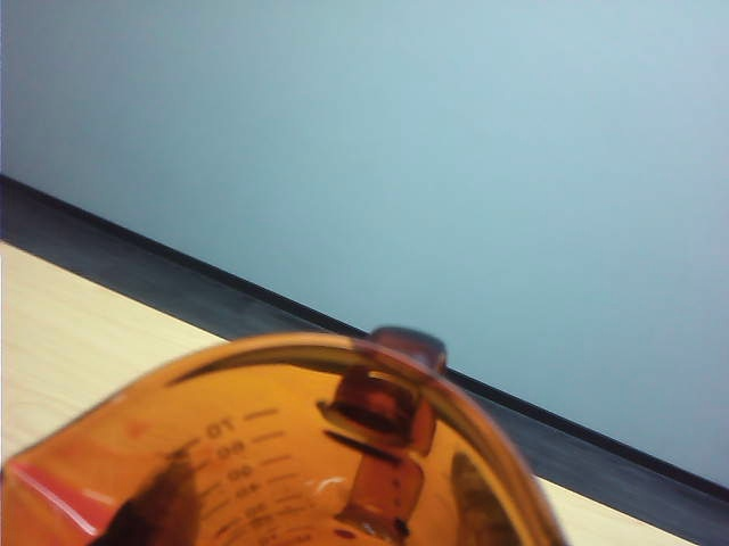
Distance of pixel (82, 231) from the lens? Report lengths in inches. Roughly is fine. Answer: I'd say 79 in.
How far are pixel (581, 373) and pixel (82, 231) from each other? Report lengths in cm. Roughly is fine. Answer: Around 190 cm, point to point.
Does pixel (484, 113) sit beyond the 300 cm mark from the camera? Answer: no
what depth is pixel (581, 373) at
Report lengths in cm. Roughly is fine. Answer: Looks like 177 cm.
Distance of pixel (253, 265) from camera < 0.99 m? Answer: no
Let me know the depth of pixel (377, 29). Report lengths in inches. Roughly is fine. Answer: I'd estimate 55 in.
